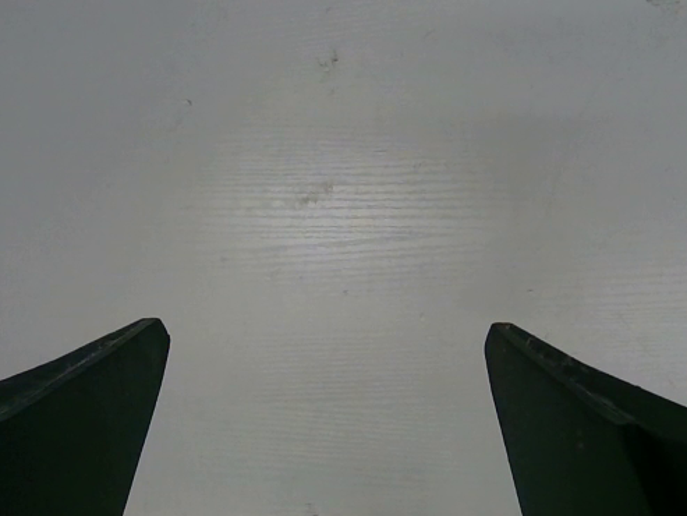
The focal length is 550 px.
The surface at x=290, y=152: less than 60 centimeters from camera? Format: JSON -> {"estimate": true}
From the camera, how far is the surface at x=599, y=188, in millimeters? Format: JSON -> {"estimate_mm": 301}
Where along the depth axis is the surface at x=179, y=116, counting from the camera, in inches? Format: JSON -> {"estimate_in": 13.6}
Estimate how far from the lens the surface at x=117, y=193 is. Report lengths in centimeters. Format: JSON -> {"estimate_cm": 34.3}
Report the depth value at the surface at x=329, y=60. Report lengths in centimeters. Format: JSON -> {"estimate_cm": 33.8}
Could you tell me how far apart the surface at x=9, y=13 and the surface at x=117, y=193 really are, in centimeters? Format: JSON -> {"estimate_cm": 16.3}
